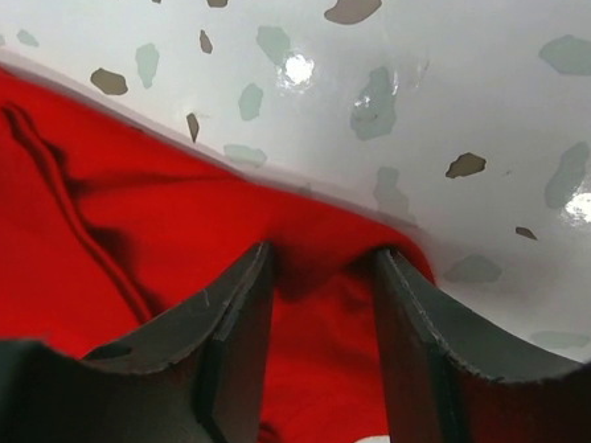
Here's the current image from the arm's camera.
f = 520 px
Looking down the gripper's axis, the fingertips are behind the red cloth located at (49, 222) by 2.5 centimetres.
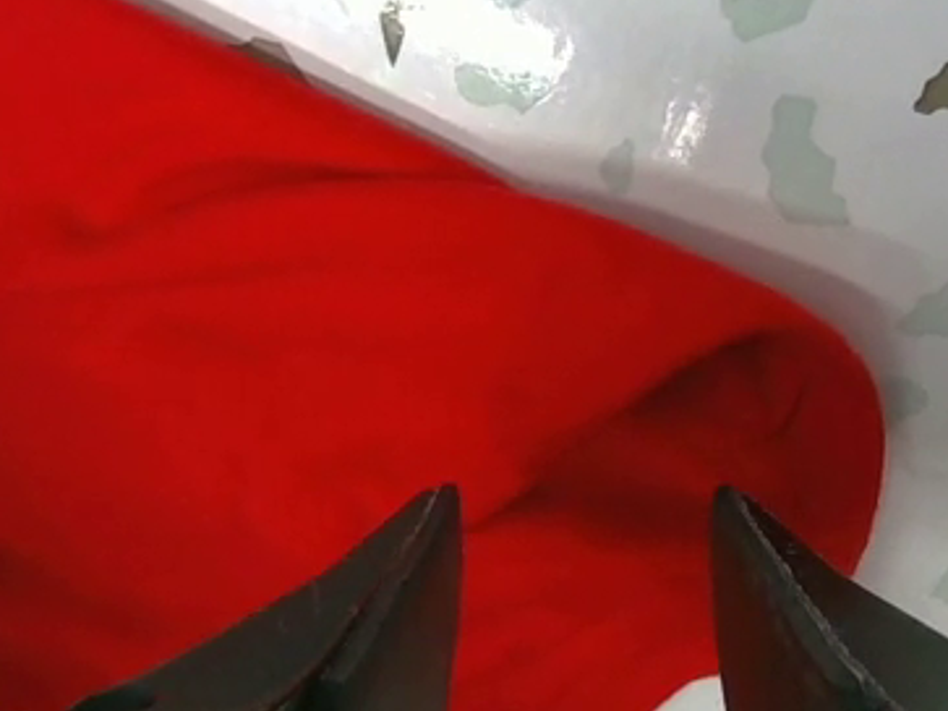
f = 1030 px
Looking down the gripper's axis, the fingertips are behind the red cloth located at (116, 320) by 5.2 centimetres.
